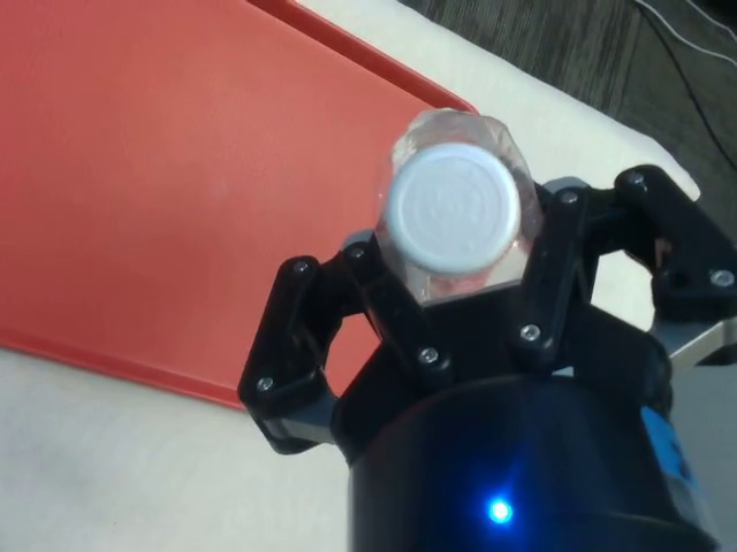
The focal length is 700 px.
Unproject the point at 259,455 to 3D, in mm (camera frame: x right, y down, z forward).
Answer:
(-73, 110, 460)

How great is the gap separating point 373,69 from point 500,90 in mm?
115

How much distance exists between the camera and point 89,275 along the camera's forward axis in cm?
41.0

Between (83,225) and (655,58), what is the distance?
1.654 m

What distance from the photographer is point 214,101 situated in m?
0.445

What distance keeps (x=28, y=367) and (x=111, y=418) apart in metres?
0.054

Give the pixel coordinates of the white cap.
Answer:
(453, 208)

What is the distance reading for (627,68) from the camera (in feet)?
5.493

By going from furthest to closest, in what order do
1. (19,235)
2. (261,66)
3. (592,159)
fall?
(592,159) → (261,66) → (19,235)

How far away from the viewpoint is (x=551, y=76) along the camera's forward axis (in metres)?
1.564

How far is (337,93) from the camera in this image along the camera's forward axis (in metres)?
0.484

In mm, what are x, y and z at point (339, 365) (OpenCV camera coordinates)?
(-22, 53, 485)

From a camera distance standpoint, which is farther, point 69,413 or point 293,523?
point 293,523

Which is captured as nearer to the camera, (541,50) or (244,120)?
(244,120)

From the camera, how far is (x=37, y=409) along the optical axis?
39.9cm

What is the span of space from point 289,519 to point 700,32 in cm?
178.3

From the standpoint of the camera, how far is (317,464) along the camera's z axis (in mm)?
479

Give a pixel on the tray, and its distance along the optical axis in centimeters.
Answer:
[173,171], 43.3 centimeters

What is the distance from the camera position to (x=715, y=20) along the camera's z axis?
181.8 cm
